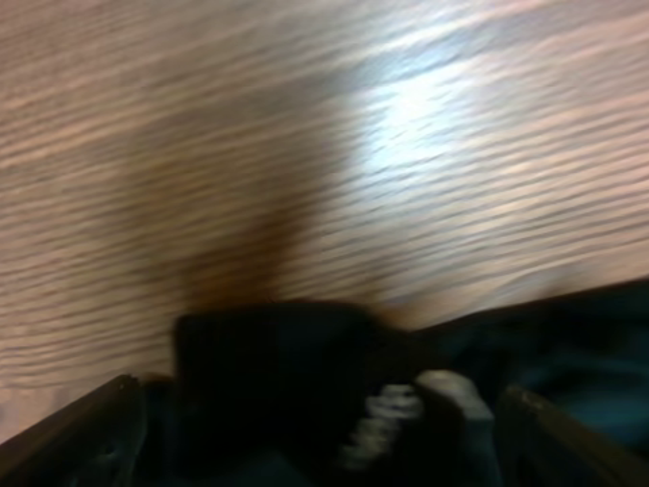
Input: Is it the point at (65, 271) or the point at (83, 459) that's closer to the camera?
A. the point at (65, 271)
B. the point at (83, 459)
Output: B
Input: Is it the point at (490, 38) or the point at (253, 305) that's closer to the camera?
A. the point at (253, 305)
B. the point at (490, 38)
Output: B
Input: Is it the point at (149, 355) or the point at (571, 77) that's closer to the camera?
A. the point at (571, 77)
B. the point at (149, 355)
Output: A
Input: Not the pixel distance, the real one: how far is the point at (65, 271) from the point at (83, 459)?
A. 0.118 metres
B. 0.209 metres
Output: A
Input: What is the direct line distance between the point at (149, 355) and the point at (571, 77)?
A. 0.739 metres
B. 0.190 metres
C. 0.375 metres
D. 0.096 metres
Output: B
